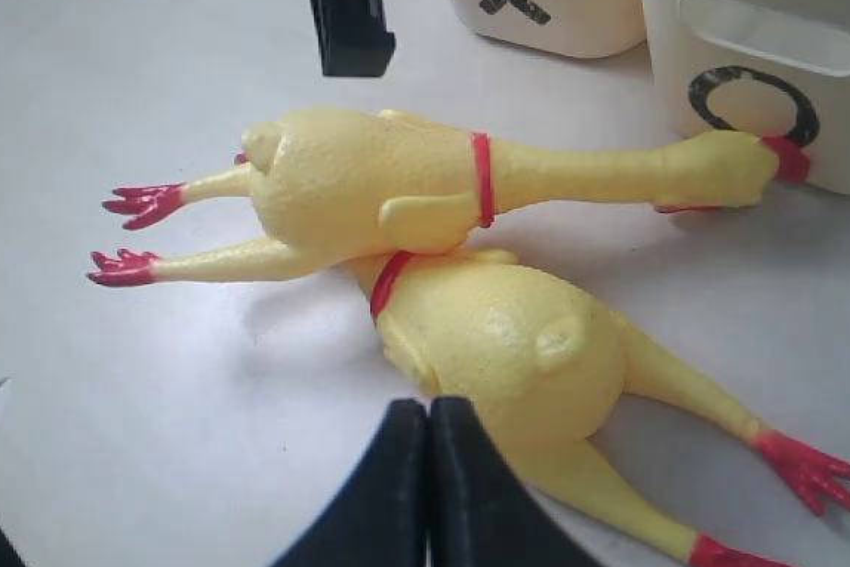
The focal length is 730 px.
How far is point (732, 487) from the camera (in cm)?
32.0
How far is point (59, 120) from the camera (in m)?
0.628
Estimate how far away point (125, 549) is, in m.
0.396
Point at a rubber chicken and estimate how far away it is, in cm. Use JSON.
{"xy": [482, 327], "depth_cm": 31.6}
